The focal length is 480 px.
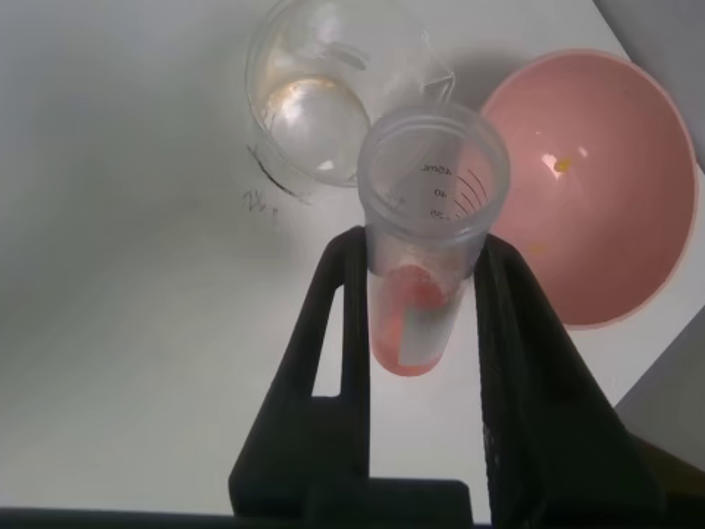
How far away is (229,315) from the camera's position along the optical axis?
11.21 inches

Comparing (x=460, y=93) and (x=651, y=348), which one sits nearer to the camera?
(x=460, y=93)

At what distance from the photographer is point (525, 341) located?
0.287ft

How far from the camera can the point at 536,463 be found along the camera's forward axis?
6.7cm

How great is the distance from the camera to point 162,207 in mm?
274

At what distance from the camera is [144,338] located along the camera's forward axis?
10.87 inches

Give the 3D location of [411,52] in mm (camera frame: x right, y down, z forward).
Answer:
(38, -133, 298)

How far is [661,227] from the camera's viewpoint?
273 millimetres

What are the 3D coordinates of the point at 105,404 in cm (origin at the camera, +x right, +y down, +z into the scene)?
(-13.8, 7.9, 27.4)

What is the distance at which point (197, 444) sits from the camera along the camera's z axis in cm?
28.5

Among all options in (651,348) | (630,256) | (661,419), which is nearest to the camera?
(630,256)

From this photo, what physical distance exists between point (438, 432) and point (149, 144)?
0.25 m

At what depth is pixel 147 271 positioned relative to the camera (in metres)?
0.27

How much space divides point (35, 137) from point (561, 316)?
0.995 ft

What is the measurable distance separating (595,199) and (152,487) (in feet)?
1.07

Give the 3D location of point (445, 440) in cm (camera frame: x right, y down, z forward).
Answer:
(6.4, 11.9, 31.9)

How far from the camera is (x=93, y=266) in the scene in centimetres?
26.9

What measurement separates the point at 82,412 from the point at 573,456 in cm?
27.9

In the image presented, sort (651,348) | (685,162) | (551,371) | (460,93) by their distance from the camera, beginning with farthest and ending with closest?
(651,348) > (460,93) > (685,162) > (551,371)

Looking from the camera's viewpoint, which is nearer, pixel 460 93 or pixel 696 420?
pixel 460 93

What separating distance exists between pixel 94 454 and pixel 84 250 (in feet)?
0.38

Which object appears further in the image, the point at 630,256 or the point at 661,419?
the point at 661,419

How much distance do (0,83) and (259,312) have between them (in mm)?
178
